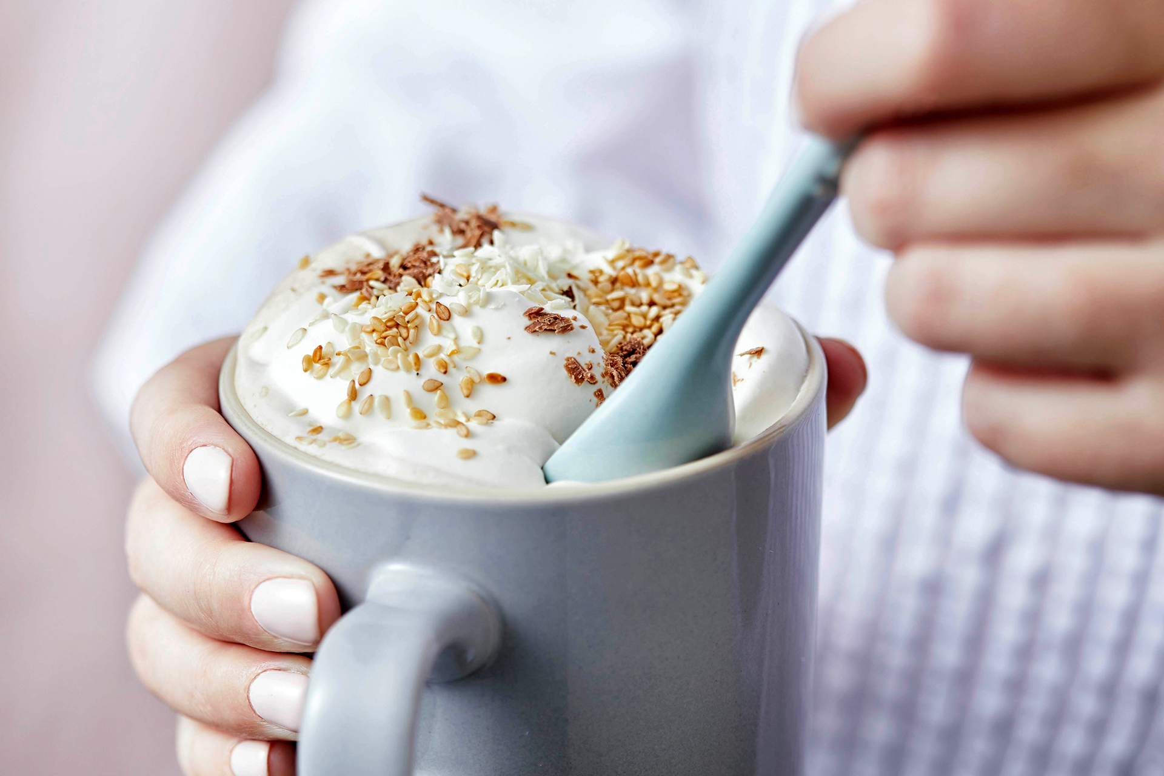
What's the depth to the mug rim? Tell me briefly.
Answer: The depth of the mug rim is 18.2 cm.
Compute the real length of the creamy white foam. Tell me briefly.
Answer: In real life, the creamy white foam is about 8.7 cm long.
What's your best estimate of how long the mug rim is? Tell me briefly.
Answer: At its longest, the mug rim measures roughly 7.6 cm.
